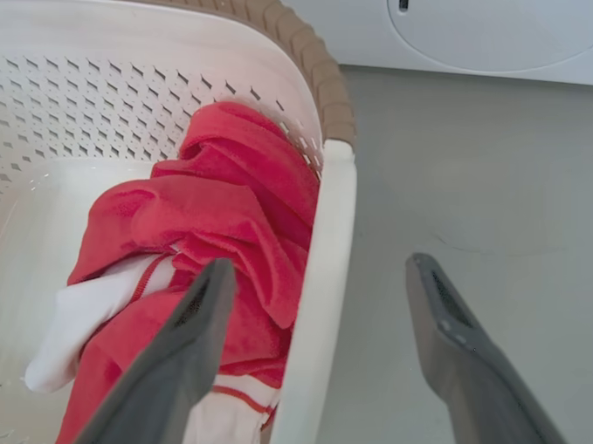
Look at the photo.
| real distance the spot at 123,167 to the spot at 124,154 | 1.3 cm |
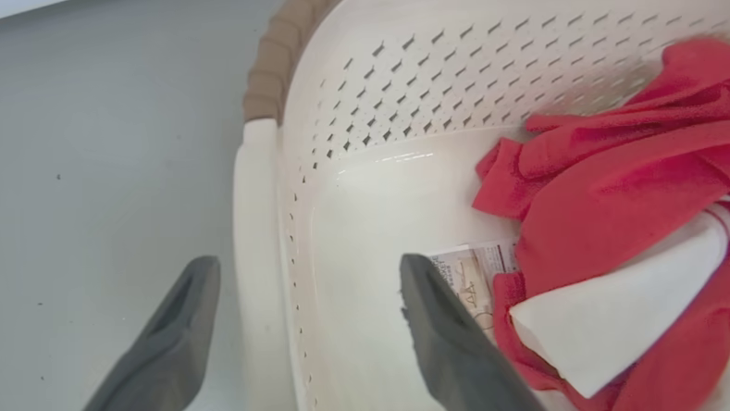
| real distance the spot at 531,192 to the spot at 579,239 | 4.2 cm |
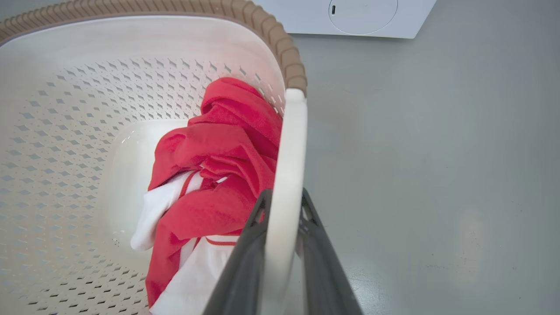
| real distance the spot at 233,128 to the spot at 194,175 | 4.8 cm |
